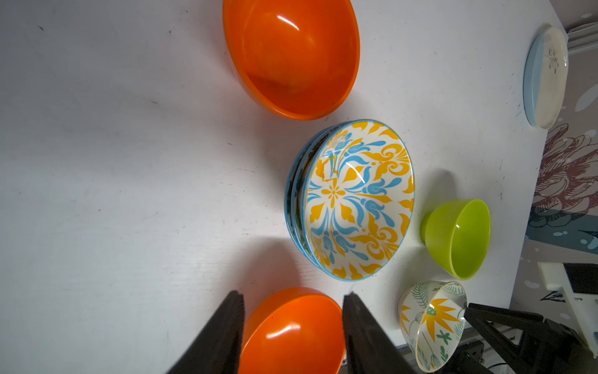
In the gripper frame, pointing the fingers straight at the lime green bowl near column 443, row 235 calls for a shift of 20.0 cm right and 9.9 cm down.
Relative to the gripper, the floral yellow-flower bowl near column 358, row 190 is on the right.
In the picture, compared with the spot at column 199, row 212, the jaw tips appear lower.
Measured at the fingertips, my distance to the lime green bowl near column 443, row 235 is 27.5 cm.
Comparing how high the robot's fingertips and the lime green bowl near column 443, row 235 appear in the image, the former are lower.
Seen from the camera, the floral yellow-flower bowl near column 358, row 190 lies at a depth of 21.8 cm.
